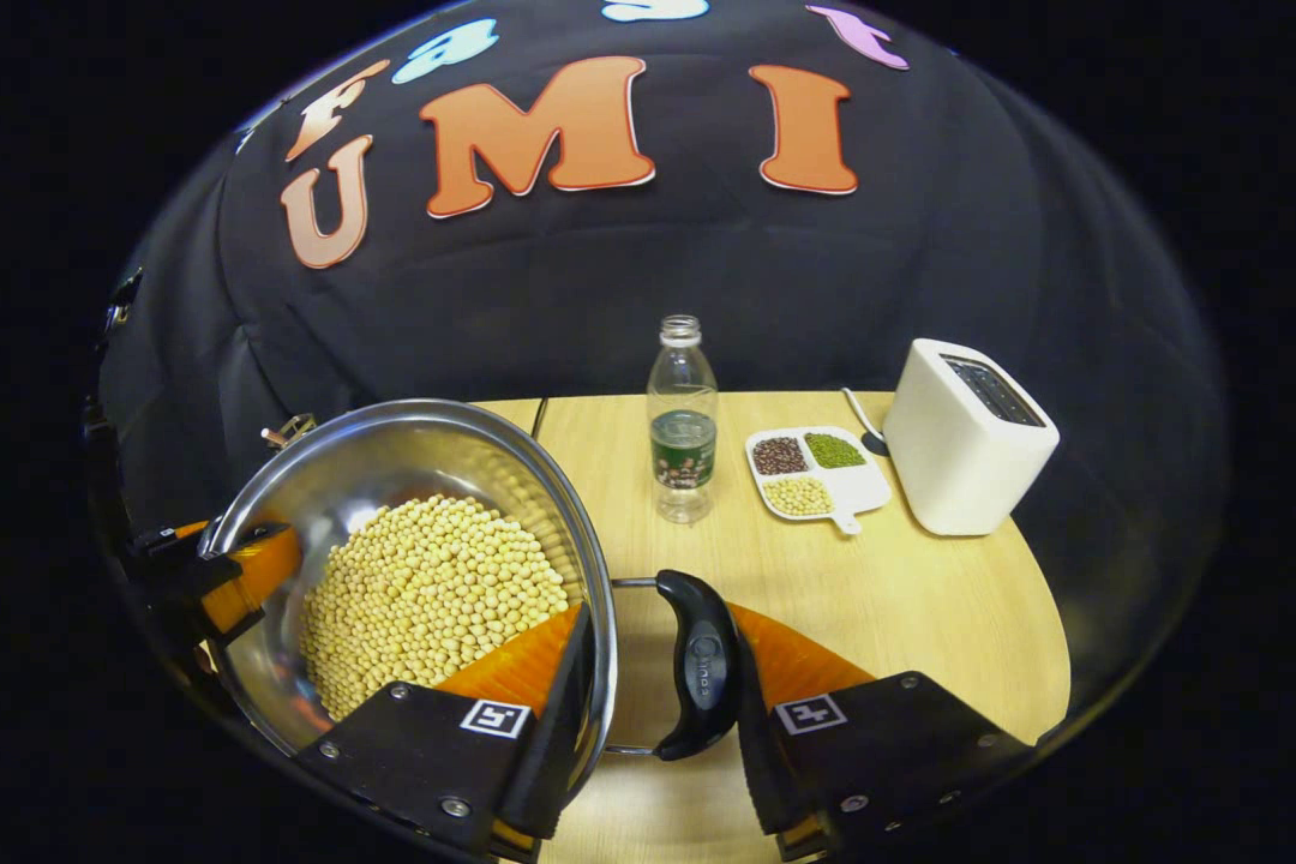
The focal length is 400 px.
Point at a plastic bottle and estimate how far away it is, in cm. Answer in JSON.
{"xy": [684, 388], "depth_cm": 29.3}
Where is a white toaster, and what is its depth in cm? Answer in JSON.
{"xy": [972, 436], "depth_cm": 24.6}
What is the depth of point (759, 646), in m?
0.097
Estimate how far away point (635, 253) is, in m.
0.522
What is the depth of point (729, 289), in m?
0.558
